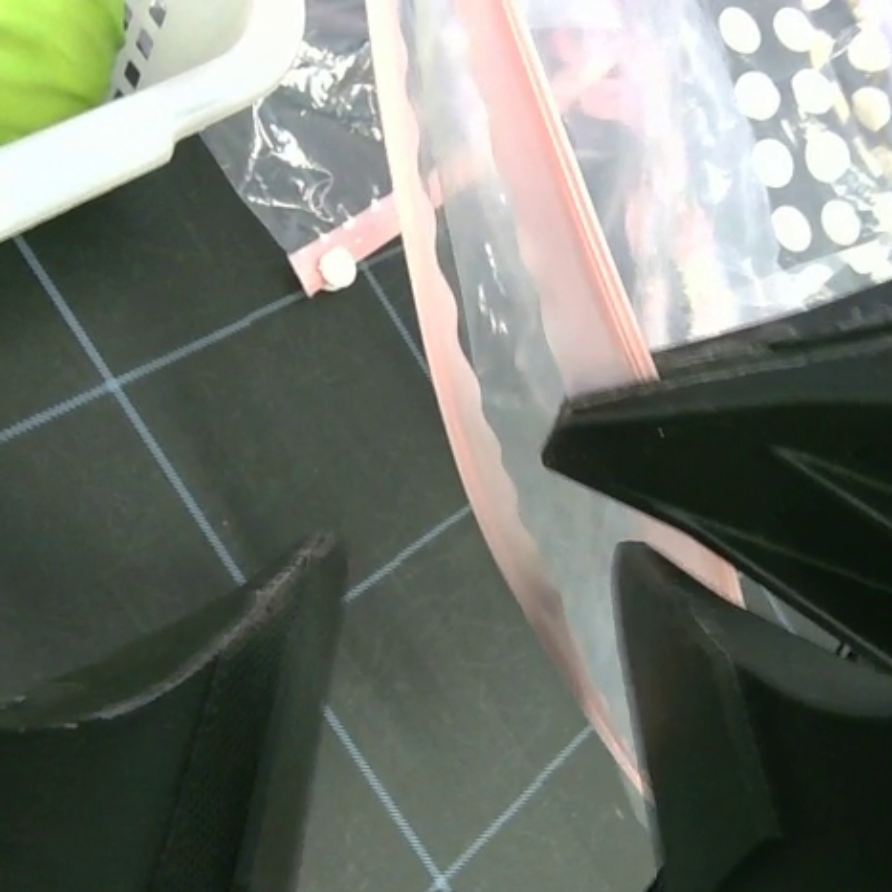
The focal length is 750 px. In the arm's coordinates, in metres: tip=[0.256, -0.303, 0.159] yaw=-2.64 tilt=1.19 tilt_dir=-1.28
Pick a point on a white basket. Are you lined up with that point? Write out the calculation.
White basket: at (35, 177)
Spot straight below the gripper: (299, 605)
Gap right in the picture ≈ -0.089 m
Gap up in the picture ≈ 0.082 m
Picture right, in the arm's axes = (cos(yaw), sin(yaw)) = (cos(-2.64), sin(-2.64)) = (-0.877, -0.481)
Picture up, in the arm's axes = (-sin(yaw), cos(yaw)) = (0.481, -0.877)
Move = gap right × picture right + gap up × picture up = -0.089 × (-0.877, -0.481) + 0.082 × (0.481, -0.877) = (0.117, -0.029) m
New position = tip + move = (0.256, -0.303) + (0.117, -0.029) = (0.373, -0.332) m
Length of the move = √(0.117² + (-0.029)²) = 0.121 m
Lined up (within 0.02 m)? 0.121 ≥ 0.02, so no
